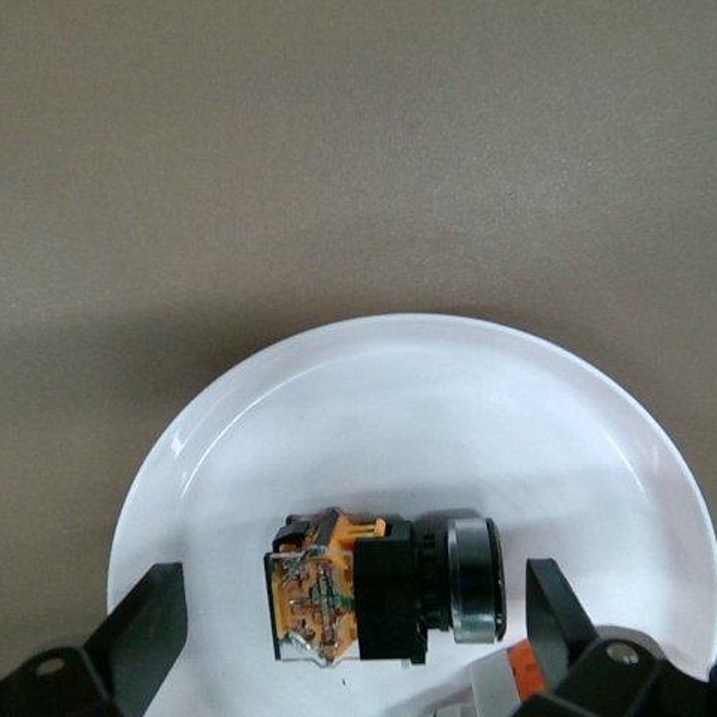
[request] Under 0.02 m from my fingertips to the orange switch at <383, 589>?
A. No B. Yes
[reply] B
